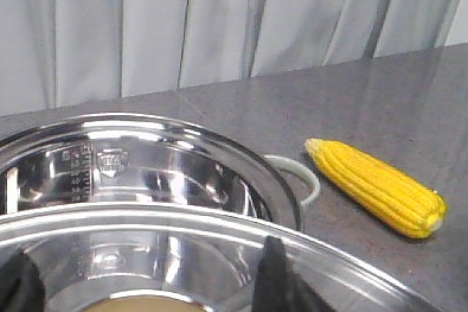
Q: If I poke the corn on its right side, will it slide toward the centre of the photo?
A: Yes
Q: Which way should I slide the picture under the crop box to centre the steel bowl at pixel column 104, row 157, left or right?
A: Right
Q: Suppose I mirror this picture across its vertical axis. Would the steel bowl at pixel column 104, row 157 then appear on the right or left?
A: Right
Q: If I push the corn from its left side, will it move toward the centre or away from the centre of the photo?
A: Away from the centre
